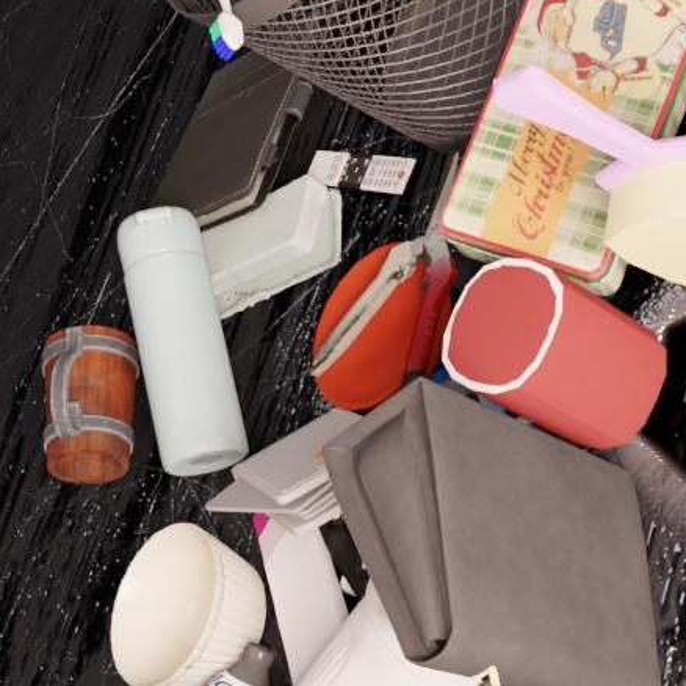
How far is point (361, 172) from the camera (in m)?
1.095
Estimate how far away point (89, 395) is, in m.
1.141
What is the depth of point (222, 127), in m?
1.192
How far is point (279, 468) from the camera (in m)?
0.913
